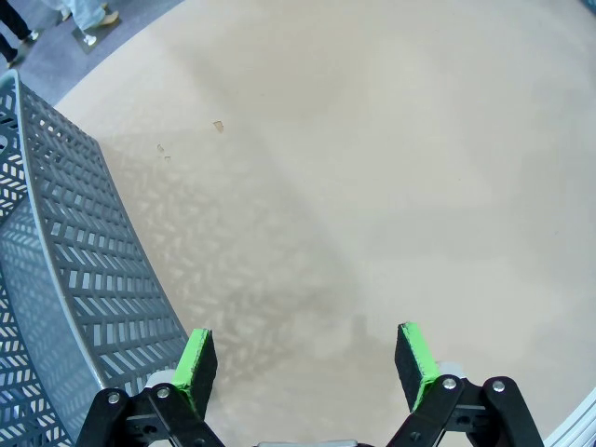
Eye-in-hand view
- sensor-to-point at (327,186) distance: 0.260 meters
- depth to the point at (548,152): 0.237 meters
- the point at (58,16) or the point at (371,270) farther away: the point at (58,16)
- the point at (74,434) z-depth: 0.248 meters
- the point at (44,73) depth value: 1.544 meters
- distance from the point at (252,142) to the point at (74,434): 0.351 meters
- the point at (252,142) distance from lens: 0.275 meters
